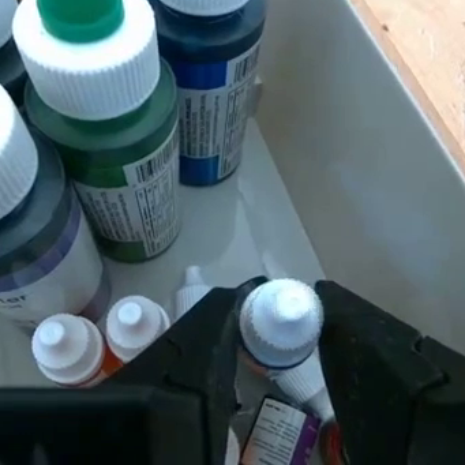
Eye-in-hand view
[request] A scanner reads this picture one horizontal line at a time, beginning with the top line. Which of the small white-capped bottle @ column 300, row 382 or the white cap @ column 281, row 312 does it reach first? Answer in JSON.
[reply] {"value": "the white cap"}
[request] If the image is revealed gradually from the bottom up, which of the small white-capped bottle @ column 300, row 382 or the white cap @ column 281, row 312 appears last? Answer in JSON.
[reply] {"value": "the white cap"}
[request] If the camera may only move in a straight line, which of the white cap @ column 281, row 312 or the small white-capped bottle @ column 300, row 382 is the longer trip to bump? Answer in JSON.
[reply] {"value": "the small white-capped bottle"}
